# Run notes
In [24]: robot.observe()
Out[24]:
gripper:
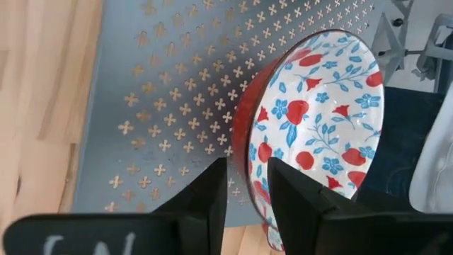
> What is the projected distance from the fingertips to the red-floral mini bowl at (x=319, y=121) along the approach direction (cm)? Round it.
8 centimeters
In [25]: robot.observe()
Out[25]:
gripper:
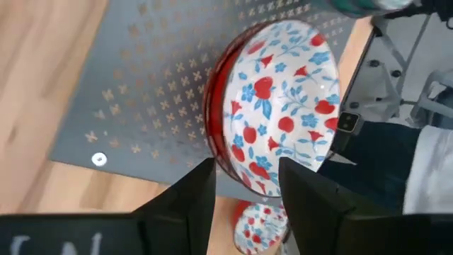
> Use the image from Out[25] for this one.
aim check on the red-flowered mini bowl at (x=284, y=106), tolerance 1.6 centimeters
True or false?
false
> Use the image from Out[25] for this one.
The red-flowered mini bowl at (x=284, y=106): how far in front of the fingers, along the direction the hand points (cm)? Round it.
9 centimeters
